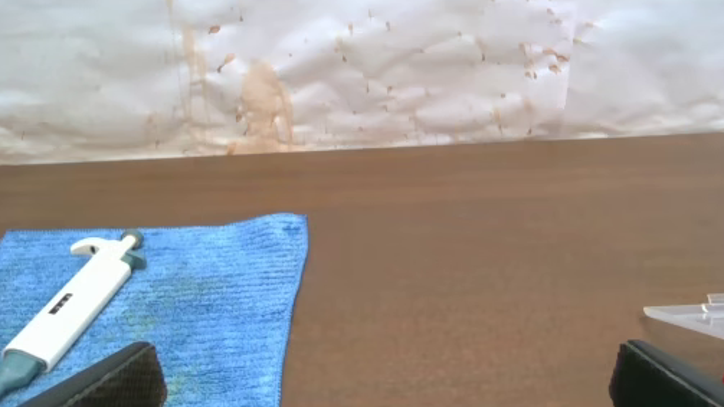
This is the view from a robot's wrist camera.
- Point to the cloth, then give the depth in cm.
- [236, 314], 34.9 cm
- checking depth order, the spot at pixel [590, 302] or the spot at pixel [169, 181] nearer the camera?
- the spot at pixel [590, 302]
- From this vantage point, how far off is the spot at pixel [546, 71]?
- 56.9 cm
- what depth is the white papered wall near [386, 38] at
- 55.1 cm
